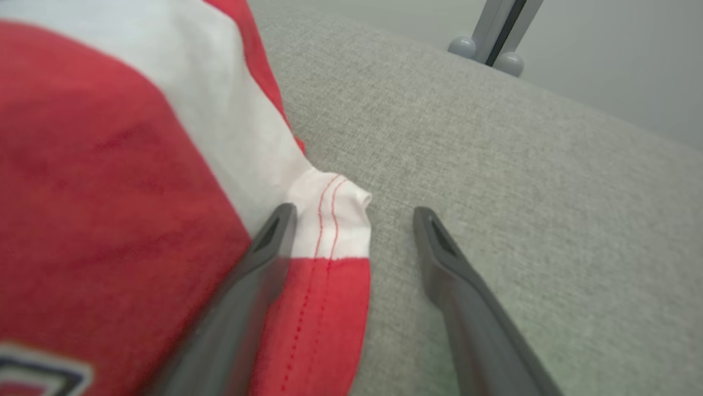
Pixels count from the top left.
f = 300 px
**Do you think point (x=600, y=355) or point (x=323, y=35) is closer to the camera?**
point (x=600, y=355)

**Compute the depth of point (x=294, y=319) in camera coordinates. Round it.**
approximately 3 in

**Checking: how far is point (x=530, y=319) from point (x=264, y=184)? Round it.**
approximately 4 in

**Say the depth of point (x=264, y=184). Round it.**
approximately 4 in

**how far point (x=294, y=319) from point (x=487, y=224)
Round it.**
approximately 3 in

